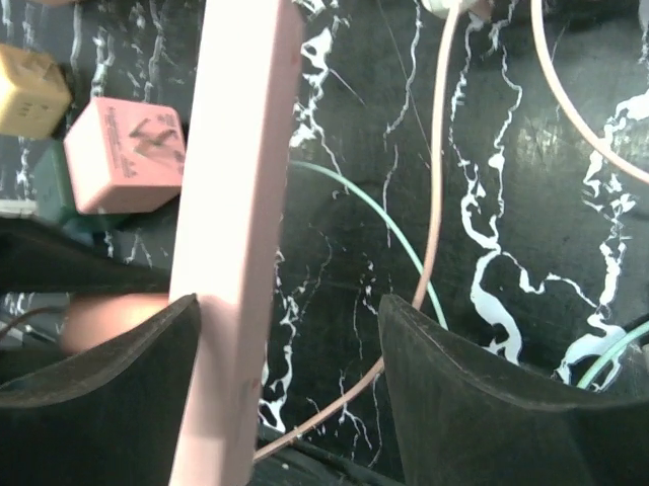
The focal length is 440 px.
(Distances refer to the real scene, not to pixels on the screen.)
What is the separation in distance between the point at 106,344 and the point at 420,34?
211 millimetres

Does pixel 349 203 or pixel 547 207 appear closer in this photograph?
pixel 547 207

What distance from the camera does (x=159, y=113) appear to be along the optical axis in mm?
297

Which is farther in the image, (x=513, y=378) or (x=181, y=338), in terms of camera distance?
(x=181, y=338)

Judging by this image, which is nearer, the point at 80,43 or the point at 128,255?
the point at 128,255

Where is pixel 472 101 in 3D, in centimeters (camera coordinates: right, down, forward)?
(7.1, -6.9, 21.8)

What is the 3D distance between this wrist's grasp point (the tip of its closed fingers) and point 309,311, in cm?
12.3

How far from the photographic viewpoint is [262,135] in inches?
5.75

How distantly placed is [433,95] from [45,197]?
0.276 meters

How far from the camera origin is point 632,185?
0.188m

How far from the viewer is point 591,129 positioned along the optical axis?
0.194 metres

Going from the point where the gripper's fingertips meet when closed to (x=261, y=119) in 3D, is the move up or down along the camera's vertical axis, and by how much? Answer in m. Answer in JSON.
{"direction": "up", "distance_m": 0.061}

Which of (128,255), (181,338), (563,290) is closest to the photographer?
(181,338)

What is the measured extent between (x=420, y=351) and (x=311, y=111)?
0.194 m

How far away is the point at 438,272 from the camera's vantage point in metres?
0.229

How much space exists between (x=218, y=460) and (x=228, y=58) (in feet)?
0.452

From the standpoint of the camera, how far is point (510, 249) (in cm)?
21.2

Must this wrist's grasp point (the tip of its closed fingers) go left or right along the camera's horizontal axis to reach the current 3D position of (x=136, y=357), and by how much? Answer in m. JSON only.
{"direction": "left", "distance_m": 0.026}

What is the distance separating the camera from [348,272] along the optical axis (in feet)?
0.837

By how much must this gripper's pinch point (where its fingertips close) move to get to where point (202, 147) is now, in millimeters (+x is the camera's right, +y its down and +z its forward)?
(-30, -54, 1)

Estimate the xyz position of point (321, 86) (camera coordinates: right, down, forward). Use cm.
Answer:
(-0.2, -9.2, 25.9)

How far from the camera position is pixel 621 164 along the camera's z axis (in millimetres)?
189

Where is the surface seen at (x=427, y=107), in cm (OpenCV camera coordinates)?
(5.2, -6.9, 22.9)

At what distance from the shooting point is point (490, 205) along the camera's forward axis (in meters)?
0.216

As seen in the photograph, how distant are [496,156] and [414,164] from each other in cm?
4.0

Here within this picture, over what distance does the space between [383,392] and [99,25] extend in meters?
0.374

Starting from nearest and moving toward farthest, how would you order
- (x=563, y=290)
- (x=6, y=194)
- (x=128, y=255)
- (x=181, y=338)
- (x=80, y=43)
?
(x=181, y=338) → (x=563, y=290) → (x=128, y=255) → (x=80, y=43) → (x=6, y=194)
